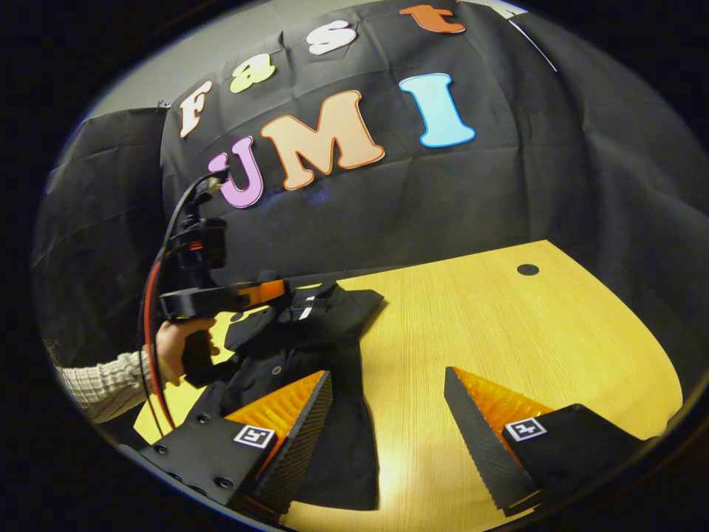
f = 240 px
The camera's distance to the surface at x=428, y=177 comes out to 63 cm.
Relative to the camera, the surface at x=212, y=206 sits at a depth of 91 cm.
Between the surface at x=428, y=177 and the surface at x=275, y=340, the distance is 61 cm.
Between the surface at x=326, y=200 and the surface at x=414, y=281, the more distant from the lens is the surface at x=326, y=200.
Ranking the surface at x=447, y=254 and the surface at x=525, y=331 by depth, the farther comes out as the surface at x=447, y=254.
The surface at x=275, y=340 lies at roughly 44 cm from the camera.
